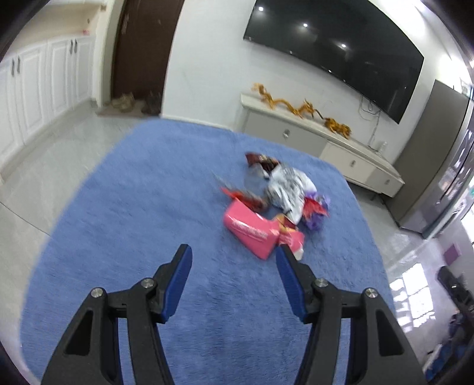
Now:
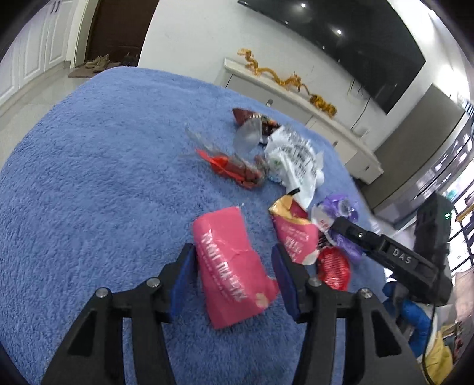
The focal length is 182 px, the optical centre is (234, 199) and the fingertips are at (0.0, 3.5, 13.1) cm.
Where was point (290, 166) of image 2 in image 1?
[284, 194]
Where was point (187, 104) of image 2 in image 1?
[211, 152]
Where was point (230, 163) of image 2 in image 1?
[243, 197]
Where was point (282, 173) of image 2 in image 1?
[279, 199]
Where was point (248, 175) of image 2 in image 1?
[256, 203]
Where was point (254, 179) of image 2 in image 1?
[260, 206]
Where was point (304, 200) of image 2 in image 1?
[295, 217]
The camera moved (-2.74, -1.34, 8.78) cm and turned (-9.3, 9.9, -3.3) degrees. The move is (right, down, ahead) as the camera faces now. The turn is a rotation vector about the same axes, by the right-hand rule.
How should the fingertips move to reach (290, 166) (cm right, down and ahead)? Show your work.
Same point in image 1: (284, 194)
Lens distortion: small
With the camera's turn undone = (284, 194) rotated by (9.3, -9.9, 3.3) degrees = (253, 167)
Disparity in x = 253 - 290 = -37 px
Pixels from centre = 253 - 234 = 19 px
Depth = (focal length * move right - pixels from centre * move ahead) / disparity = (182 * (-2.74) - 19 * 8.78) / (-37) = (-498.68 - 166.82) / (-37) = -665.5 / (-37) = 18.0 cm
Right of the camera: about 5.8 cm
Down from the camera: about -3.4 cm
From the fingertips = (right, down, depth) - fingertips = (5.8, -3.4, 18.0) - (0.0, 3.5, 13.1) = (5.8, -6.9, 4.9) cm
Between the fingers? no
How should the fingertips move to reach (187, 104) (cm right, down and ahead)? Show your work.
Same point in image 1: (211, 152)
Lens distortion: too large to triangulate
Depth by eye: about 24.4 cm
Right of the camera: about -7.2 cm
Down from the camera: about -14.5 cm
From the fingertips = (right, down, depth) - fingertips = (-7.2, -14.5, 24.4) - (0.0, 3.5, 13.1) = (-7.2, -18.0, 11.3) cm
Between the fingers? no
